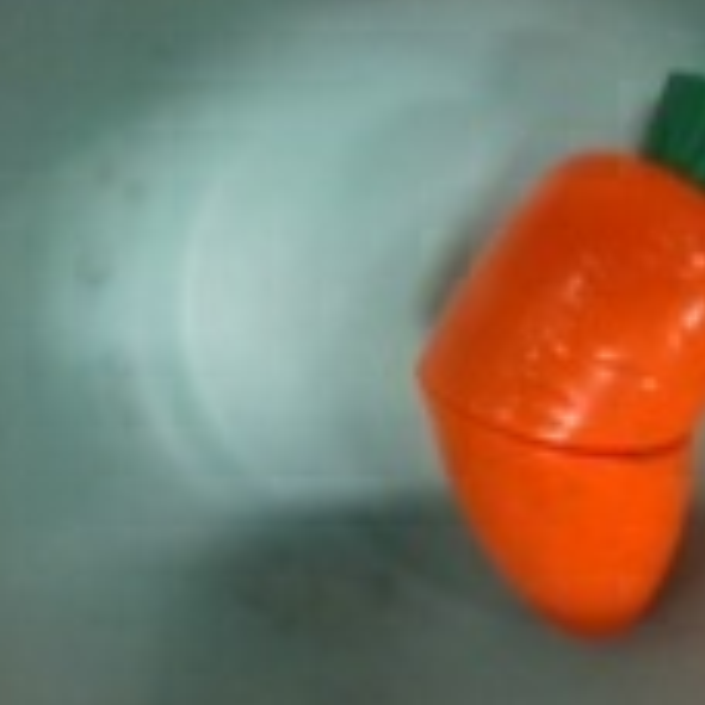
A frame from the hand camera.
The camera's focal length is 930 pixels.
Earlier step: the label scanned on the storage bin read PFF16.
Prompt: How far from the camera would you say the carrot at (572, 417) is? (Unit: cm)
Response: 10.7 cm

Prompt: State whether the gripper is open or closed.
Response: Can't tell; no gripper is visible

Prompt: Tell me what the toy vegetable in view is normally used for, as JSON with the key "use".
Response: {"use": "pretend play"}

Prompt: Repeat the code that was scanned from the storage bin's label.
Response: PFF16

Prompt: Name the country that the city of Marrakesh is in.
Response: Marrakesh is in Morocco.

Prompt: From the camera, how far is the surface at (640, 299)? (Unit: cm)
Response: 10.6 cm

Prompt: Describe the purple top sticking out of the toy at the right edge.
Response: The top sticking out of the toy is green, not purple.

